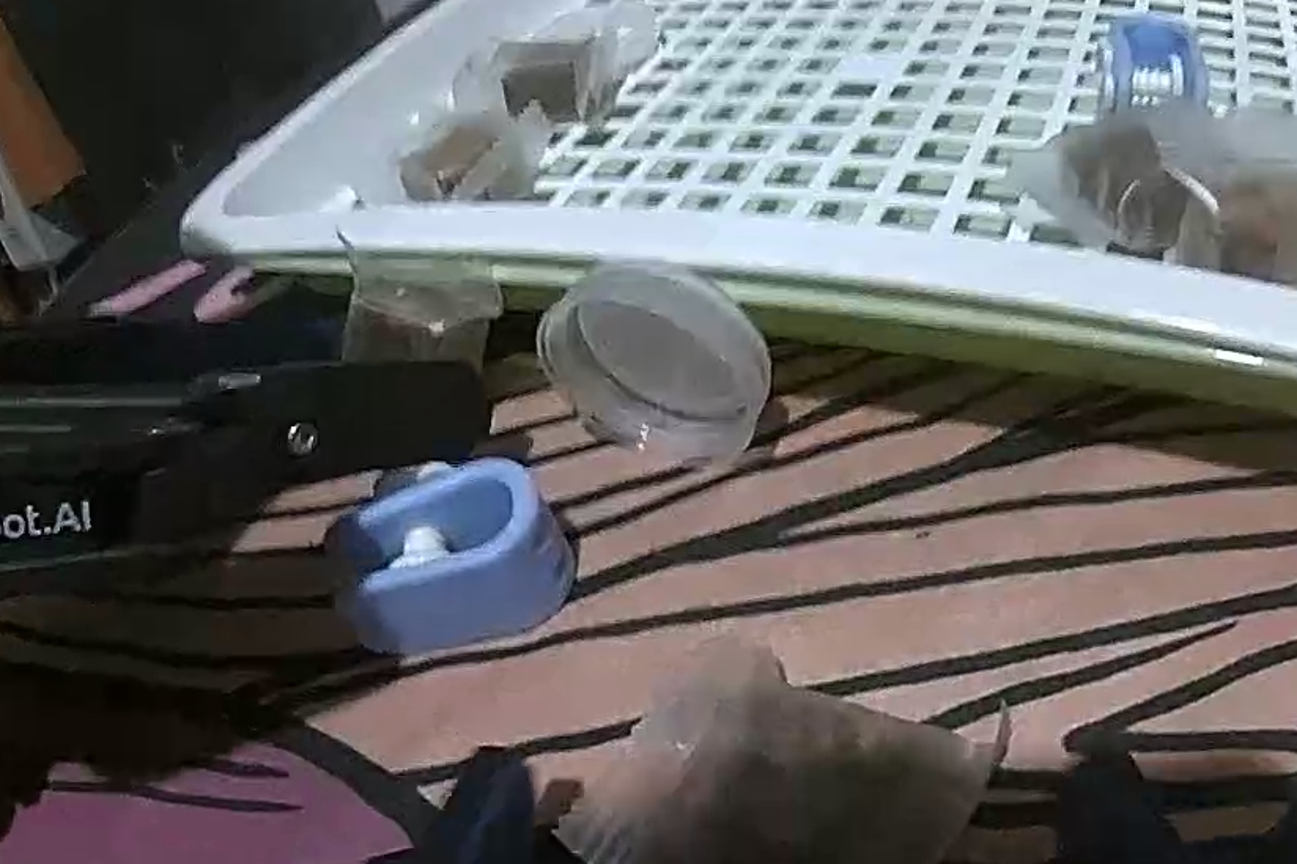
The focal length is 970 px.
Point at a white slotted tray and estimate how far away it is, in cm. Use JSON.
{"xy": [868, 43], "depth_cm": 26.1}
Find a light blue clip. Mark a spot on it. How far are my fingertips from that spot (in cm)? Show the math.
Where the fingertips would meet: at (800, 780), depth ≈ 12.9 cm
Light blue clip: at (501, 575), depth ≈ 14.7 cm
Forward = object depth − fingertip depth = 14.7 − 12.9 = 1.8 cm
Right of the fingertips ≈ -4.7 cm
Down from the fingertips ≈ -2.7 cm
Distance = √(forward² + right² + down²) = √(1.8² + (-4.7)² + (-2.7)²) = 5.7 cm
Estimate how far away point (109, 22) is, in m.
0.344
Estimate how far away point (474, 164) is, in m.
0.214
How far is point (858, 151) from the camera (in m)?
0.219
